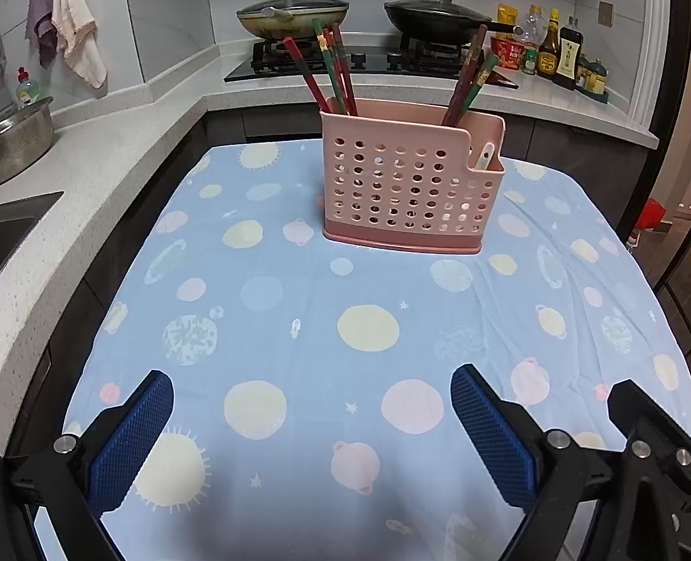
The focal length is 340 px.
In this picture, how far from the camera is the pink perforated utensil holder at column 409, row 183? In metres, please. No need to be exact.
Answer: Maybe 0.31m.
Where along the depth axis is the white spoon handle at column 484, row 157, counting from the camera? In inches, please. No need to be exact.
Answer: Looks like 13in.
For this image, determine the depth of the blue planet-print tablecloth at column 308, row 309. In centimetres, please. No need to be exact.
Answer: About 31cm from the camera.
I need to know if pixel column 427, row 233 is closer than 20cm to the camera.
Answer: No.
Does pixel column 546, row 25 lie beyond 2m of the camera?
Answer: No.
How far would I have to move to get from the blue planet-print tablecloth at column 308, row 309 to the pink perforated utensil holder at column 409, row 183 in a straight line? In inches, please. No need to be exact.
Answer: Approximately 6in.
